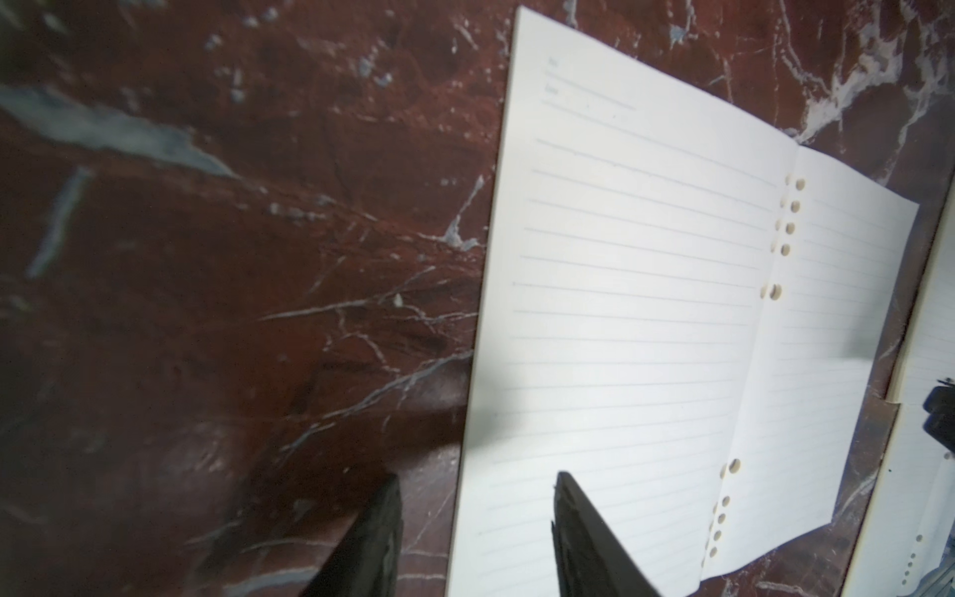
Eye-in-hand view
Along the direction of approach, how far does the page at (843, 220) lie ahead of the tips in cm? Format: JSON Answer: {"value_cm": 11.9}
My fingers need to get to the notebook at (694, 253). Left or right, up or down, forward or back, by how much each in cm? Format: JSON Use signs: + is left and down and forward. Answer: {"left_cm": -9.0, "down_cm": -4.1, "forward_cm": 6.8}
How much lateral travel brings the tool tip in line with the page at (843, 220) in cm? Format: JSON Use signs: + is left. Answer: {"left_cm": -20.3}
